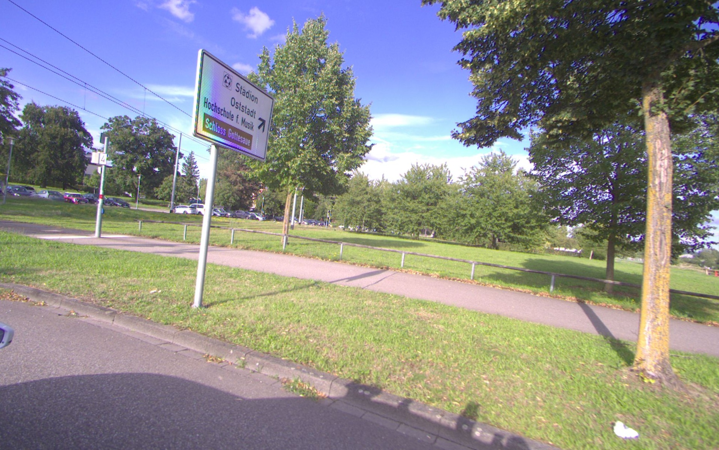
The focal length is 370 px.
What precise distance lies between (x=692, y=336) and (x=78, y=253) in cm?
1326

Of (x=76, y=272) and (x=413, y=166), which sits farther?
(x=413, y=166)

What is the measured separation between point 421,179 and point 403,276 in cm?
3603

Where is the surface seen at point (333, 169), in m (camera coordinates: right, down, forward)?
(-1.30, -2.96, 17.27)

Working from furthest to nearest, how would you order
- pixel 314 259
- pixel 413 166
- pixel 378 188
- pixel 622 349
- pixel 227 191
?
pixel 227 191 > pixel 378 188 > pixel 413 166 > pixel 314 259 > pixel 622 349

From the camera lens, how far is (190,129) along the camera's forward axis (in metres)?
4.83

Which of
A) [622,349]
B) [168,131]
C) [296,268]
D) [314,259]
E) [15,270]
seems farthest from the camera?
[168,131]

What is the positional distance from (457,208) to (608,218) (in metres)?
28.7

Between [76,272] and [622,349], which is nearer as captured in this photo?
[622,349]

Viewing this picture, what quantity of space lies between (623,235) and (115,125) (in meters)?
77.5

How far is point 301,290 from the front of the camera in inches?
304

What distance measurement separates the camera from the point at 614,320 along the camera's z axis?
805cm

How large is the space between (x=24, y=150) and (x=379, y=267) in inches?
3367

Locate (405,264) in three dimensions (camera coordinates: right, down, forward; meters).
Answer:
(1.67, 1.08, 13.83)

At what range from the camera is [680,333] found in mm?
7555

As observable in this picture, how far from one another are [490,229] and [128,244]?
102 feet

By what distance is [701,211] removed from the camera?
30.3ft

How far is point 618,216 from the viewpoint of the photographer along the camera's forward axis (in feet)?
35.3

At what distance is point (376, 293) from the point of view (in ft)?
26.4

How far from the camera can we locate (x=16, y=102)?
3003 centimetres

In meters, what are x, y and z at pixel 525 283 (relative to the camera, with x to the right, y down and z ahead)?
(5.52, 1.56, 12.42)

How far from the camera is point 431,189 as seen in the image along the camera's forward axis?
1713 inches
